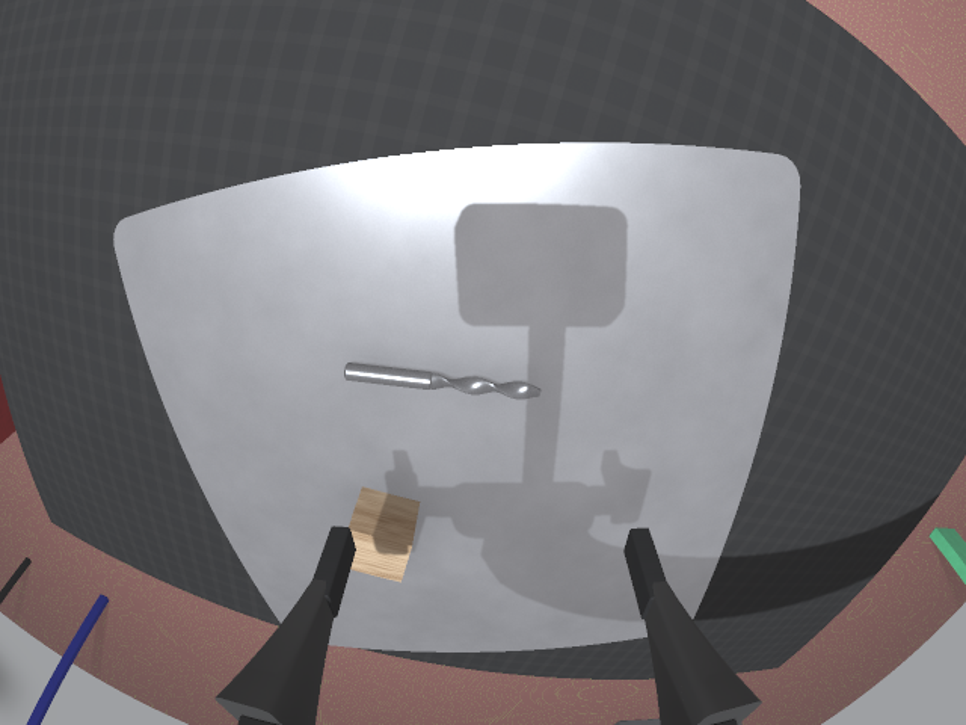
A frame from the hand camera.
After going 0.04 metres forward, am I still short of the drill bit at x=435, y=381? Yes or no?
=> Yes.
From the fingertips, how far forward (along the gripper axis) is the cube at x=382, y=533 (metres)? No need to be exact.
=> 0.05 metres.
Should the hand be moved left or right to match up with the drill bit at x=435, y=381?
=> Left.
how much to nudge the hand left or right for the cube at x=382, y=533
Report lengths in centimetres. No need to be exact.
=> 5 centimetres left.
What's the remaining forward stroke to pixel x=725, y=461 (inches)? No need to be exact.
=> 3 inches.
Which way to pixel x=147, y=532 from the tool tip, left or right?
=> Left.
